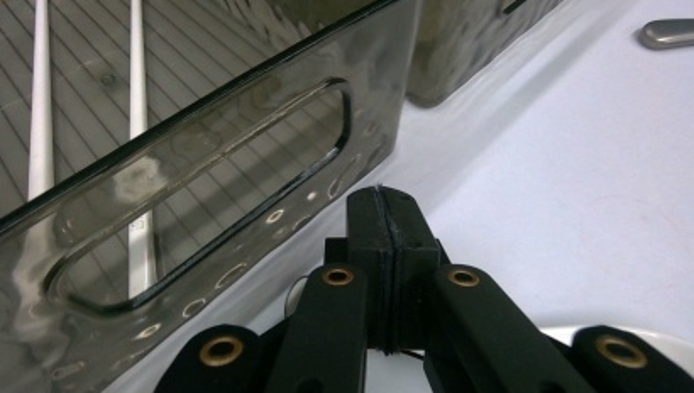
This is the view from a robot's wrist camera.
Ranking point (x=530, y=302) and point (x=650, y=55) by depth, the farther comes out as point (x=650, y=55).
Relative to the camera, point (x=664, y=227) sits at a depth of 14.4 centimeters.
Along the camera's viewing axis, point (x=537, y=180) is 15.5 centimeters out.
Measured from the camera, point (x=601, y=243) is 14.1 centimeters away.
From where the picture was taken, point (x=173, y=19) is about 20.5 centimeters away.
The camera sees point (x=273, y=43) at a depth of 19.2 centimeters.
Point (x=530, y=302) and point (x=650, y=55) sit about 15.7 centimeters from each other.
